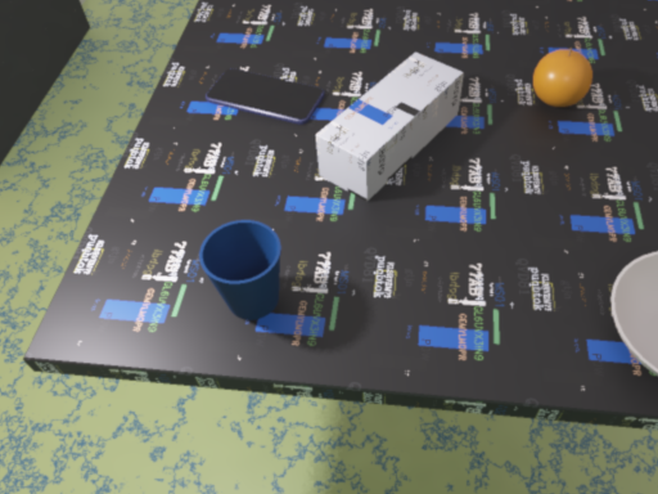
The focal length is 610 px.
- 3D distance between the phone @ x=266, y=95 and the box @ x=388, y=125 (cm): 22.1
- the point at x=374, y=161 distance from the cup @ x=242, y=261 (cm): 18.9
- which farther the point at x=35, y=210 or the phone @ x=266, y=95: point at x=35, y=210
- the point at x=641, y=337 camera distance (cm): 59.5
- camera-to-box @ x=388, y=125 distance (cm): 72.0
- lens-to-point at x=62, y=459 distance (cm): 136.3
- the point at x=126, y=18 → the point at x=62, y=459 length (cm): 177.9
